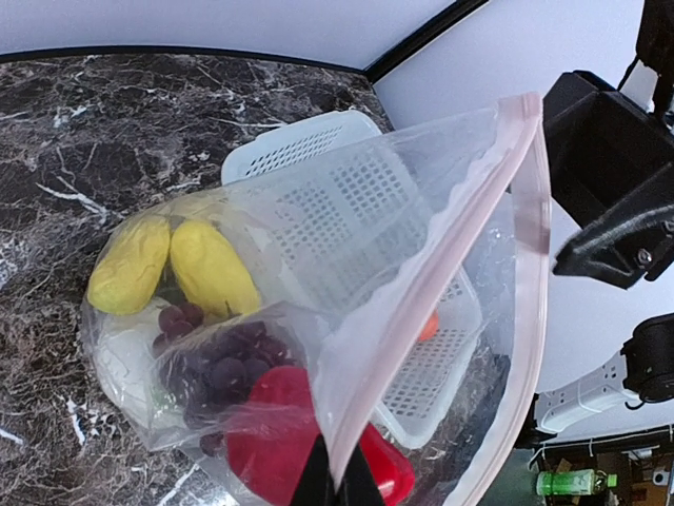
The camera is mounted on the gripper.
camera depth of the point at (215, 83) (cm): 44.2
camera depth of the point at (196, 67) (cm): 42.8
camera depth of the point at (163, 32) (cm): 39.2
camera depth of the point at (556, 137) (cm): 14.0
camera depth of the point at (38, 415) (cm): 20.8
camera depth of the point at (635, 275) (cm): 12.2
